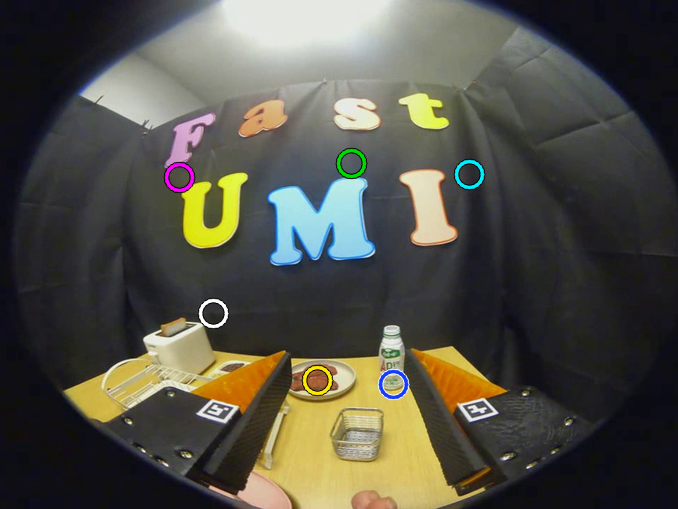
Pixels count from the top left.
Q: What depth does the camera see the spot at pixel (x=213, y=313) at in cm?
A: 74.5 cm.
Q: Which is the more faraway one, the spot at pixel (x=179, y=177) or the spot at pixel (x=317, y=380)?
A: The spot at pixel (x=179, y=177).
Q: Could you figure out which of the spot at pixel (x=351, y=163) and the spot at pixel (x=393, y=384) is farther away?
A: The spot at pixel (x=351, y=163).
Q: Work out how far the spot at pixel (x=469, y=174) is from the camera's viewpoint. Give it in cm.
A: 70.3 cm.
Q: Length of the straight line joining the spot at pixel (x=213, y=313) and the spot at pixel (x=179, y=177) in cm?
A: 69.0 cm.
